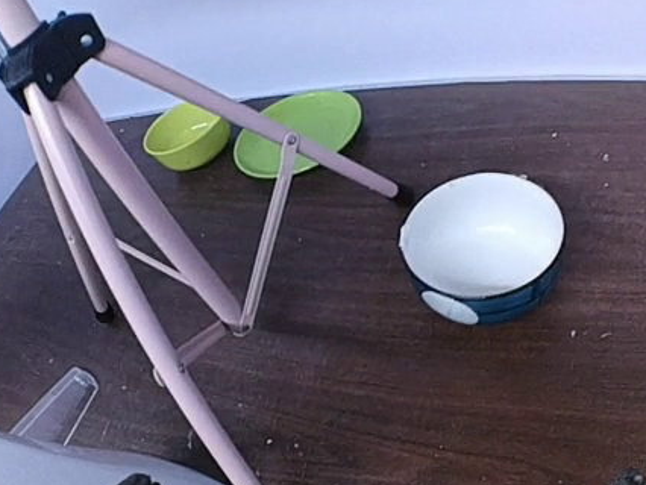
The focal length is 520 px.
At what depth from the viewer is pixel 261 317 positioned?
43.0 cm

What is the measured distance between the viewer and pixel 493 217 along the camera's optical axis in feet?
1.228

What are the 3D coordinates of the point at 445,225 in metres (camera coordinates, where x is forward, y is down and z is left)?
(0.376, -0.013, -0.091)

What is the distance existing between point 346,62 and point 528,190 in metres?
0.355

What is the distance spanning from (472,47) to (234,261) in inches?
14.04

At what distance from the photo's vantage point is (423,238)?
365mm

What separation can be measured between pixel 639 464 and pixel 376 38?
0.519m

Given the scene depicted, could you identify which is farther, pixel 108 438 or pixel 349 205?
pixel 349 205

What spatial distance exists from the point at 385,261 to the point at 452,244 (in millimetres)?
67

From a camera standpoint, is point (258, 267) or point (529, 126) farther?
point (529, 126)

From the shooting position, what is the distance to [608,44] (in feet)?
1.563

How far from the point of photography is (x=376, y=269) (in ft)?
1.387

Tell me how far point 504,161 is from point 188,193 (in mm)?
352

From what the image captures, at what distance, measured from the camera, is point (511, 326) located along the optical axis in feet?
1.142

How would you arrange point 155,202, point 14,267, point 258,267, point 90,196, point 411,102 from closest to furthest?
point 90,196 → point 155,202 → point 258,267 → point 411,102 → point 14,267

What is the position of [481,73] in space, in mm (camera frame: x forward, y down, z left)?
(566, -201, -185)

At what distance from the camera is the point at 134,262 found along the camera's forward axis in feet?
1.763

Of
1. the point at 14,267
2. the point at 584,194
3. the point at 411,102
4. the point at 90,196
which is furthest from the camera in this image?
the point at 14,267

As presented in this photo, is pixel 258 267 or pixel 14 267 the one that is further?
pixel 14 267

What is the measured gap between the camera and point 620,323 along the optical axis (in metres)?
0.316

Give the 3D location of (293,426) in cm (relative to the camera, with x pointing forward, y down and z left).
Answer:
(35.5, 13.2, 2.3)

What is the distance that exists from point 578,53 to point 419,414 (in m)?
0.431

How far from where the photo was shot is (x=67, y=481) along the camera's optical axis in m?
0.215
